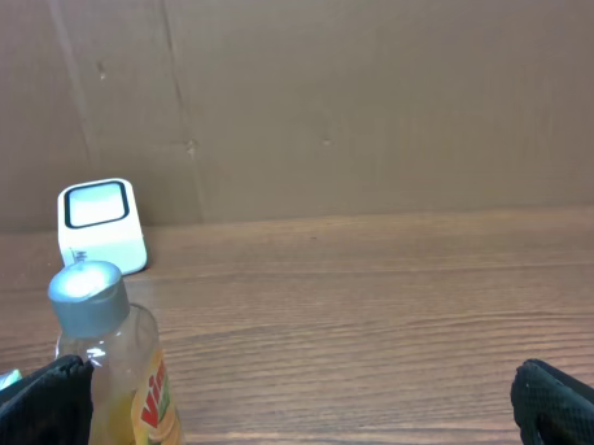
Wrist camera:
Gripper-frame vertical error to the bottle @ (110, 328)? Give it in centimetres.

Move the gripper 5.0 centimetres down.

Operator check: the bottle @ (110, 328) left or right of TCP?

Left, as far as I can tell.

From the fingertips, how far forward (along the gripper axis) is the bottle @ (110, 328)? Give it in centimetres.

Around 8.0 centimetres to go.

